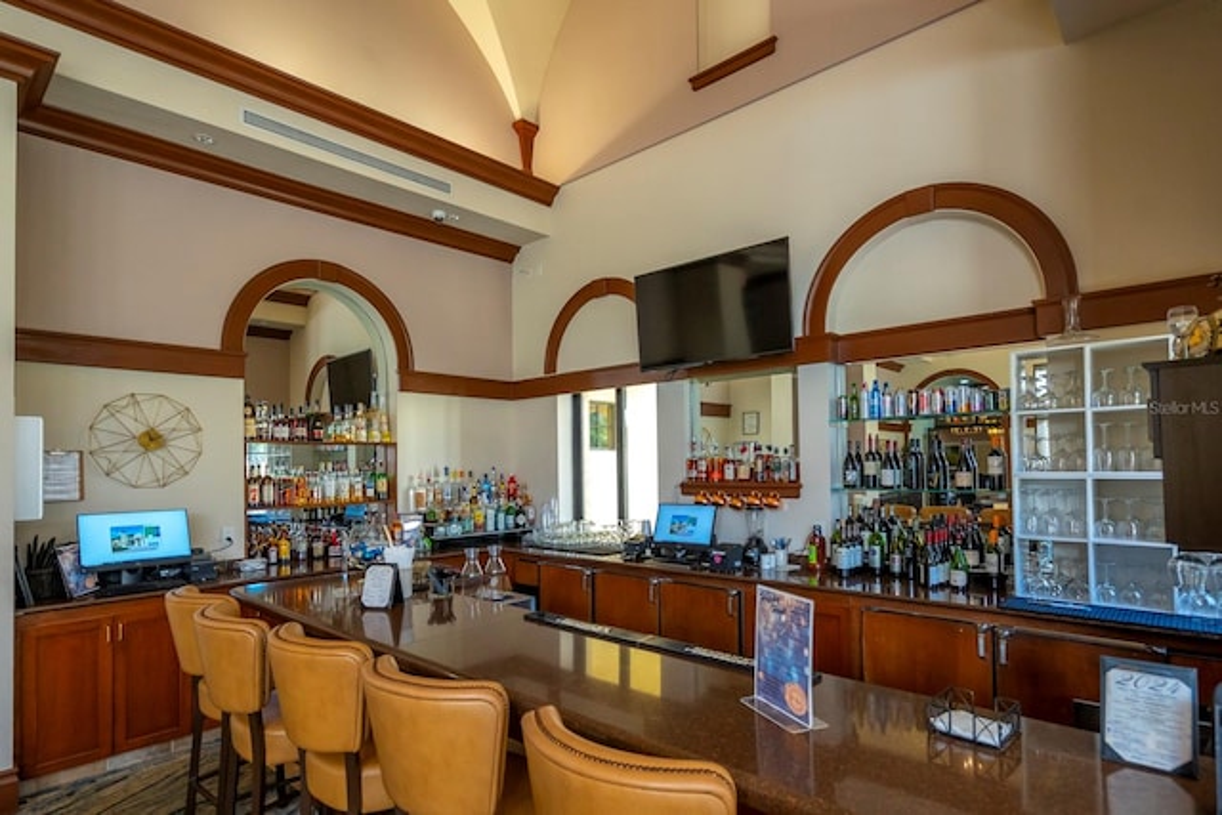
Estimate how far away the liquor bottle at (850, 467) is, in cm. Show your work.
Edges: (851, 445), (850, 488)
Actual size ≈ 26.4 cm
Size in the image = √((851 - 850)² + (488 - 445)²) = 43 px
Focal length ≈ 700 px
Distance = focal length · actual size / size in the image = 700 · 26.4 / 43 = 429.8 cm
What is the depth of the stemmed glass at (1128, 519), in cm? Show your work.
Edges: (1130, 498), (1130, 540)
Actual size ≈ 18.4 cm
Size in the image = 540 - 498 = 42 px
Distance = focal length · actual size / size in the image = 700 · 18.4 / 42 = 306.7 cm
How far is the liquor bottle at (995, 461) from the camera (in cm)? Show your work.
Edges: (994, 433), (995, 491)
Actual size ≈ 30.9 cm
Size in the image = √((995 - 994)² + (491 - 433)²) = 58 px
Distance = focal length · actual size / size in the image = 700 · 30.9 / 58 = 372.9 cm
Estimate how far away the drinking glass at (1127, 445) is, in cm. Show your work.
Edges: (1124, 424), (1130, 471)
Actual size ≈ 20.9 cm
Size in the image = √((1130 - 1124)² + (471 - 424)²) = 47 px
Distance = focal length · actual size / size in the image = 700 · 20.9 / 47 = 311.3 cm
